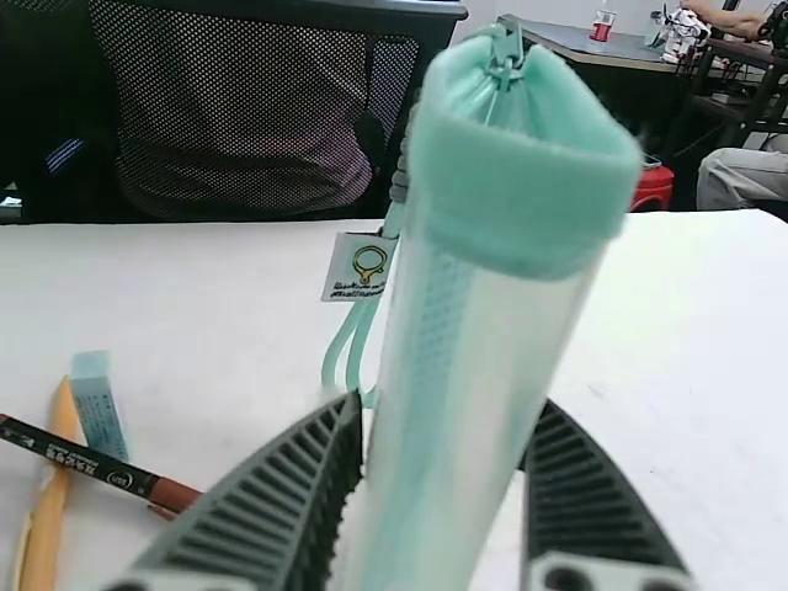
Question: Compute the depth of the pale blue eraser at pixel [89, 378] in camera coordinates.
A: 43.1cm B: 24.1cm
Answer: B: 24.1cm

Question: Estimate the physical length of the pale blue eraser at pixel [89, 378] from the picture.
A: 10.0cm B: 5.1cm
Answer: B: 5.1cm

